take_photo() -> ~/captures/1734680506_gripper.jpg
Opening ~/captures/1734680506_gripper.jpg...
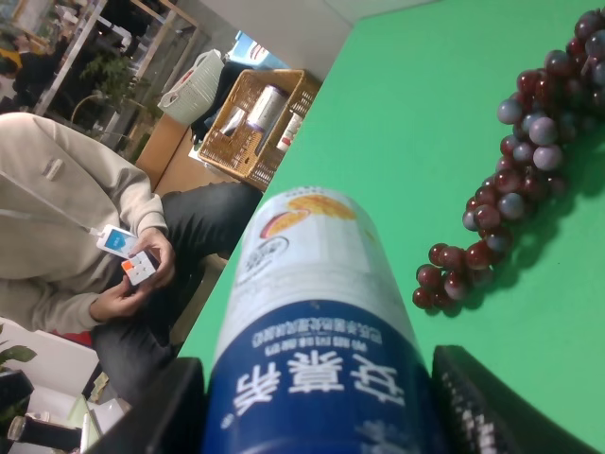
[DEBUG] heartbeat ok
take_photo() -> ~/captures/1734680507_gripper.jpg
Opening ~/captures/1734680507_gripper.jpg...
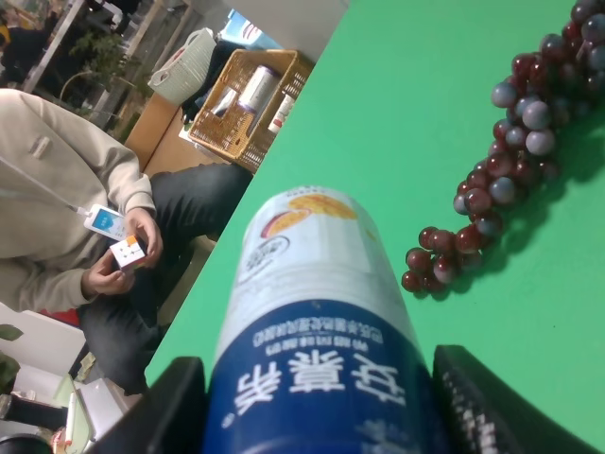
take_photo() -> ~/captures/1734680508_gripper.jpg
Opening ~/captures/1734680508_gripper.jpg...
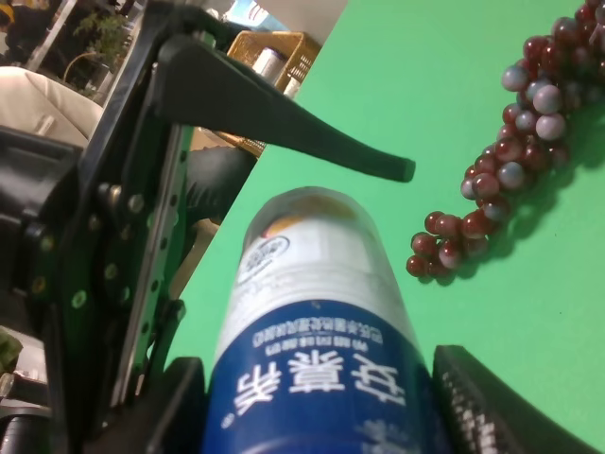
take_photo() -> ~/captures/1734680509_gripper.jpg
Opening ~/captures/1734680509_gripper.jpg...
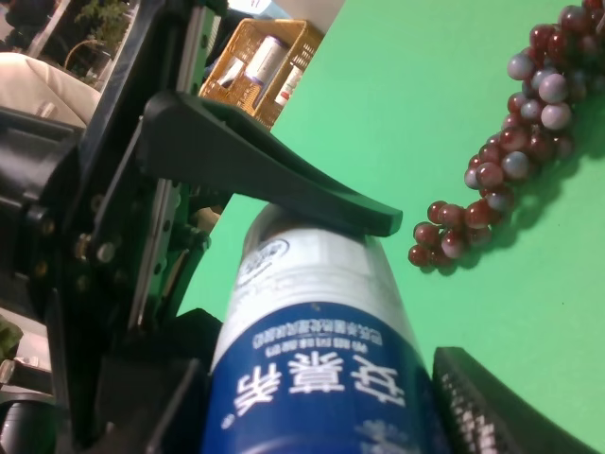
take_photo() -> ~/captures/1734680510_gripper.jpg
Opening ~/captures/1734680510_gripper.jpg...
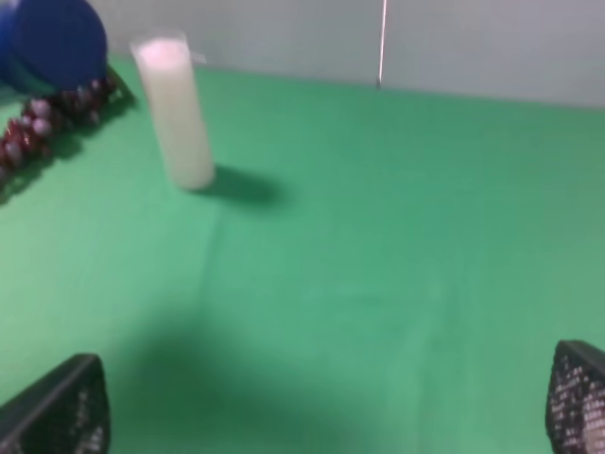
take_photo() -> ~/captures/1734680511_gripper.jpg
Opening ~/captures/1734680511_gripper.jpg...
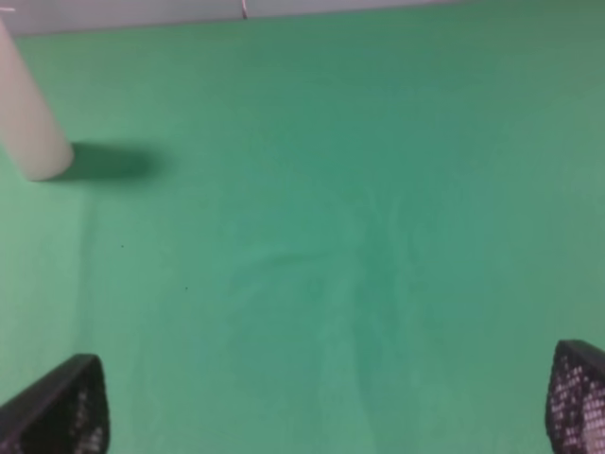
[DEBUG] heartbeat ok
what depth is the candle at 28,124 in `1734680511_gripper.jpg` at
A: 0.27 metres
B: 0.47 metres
B
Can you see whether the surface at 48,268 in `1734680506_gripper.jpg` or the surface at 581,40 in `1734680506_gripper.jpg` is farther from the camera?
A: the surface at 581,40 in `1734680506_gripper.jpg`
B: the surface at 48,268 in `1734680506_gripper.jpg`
B
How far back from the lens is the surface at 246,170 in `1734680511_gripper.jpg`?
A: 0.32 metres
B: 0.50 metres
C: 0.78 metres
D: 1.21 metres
B
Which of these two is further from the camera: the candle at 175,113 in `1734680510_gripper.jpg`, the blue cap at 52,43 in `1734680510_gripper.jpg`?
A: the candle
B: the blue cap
A
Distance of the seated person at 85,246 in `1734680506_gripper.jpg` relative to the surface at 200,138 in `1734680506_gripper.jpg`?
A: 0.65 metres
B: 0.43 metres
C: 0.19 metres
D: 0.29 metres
B
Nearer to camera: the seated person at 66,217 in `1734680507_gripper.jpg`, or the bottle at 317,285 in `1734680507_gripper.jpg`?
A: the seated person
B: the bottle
B
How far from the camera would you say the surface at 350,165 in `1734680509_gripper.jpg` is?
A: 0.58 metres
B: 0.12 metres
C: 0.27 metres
A
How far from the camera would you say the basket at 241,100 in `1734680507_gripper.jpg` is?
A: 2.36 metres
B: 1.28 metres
B
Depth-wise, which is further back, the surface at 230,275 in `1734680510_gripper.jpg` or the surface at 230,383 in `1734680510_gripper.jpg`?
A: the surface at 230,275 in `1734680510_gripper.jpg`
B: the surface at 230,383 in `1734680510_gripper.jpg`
A
